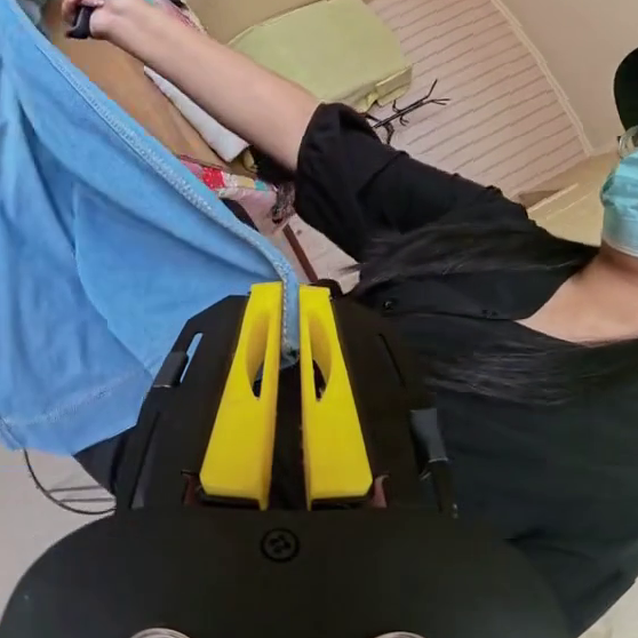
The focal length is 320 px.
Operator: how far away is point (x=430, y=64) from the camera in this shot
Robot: roughly 2.562 m
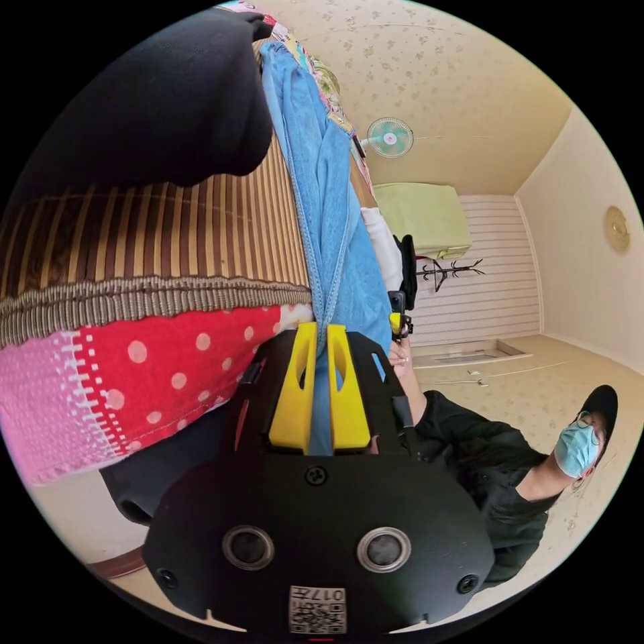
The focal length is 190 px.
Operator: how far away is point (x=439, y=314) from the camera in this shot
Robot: roughly 2.893 m
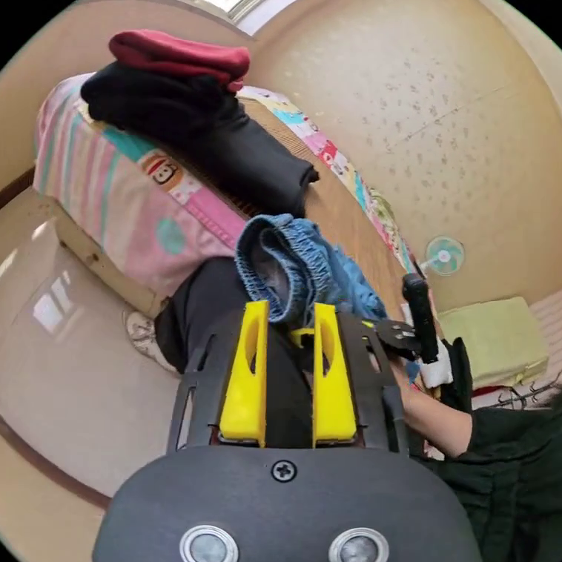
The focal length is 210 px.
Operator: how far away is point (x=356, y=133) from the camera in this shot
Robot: roughly 1.615 m
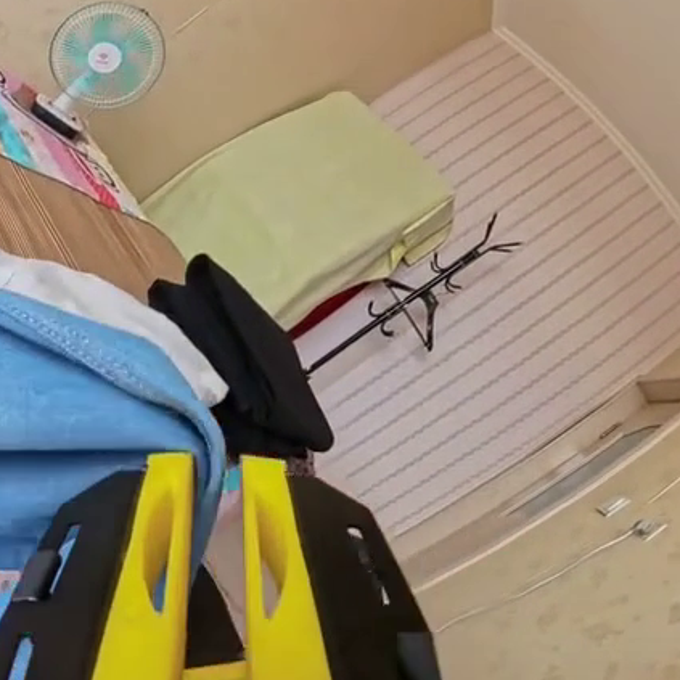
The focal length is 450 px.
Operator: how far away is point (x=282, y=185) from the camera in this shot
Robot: roughly 2.678 m
